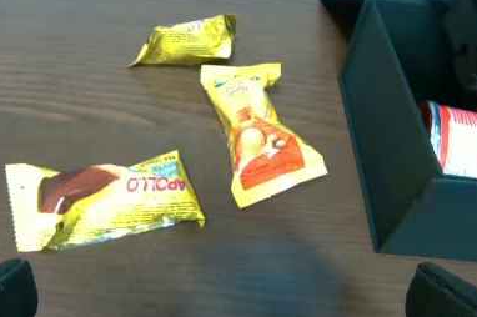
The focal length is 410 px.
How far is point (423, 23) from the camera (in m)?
0.33
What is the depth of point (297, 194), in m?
0.28
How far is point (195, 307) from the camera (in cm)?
22.2
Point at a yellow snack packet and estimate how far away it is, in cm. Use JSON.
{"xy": [195, 43], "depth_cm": 35.9}
